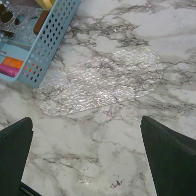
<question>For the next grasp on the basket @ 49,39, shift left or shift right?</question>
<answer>left</answer>
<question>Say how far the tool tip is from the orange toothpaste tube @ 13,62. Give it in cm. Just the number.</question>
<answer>41.9</answer>
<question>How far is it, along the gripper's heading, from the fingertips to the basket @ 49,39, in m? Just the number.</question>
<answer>0.302</answer>
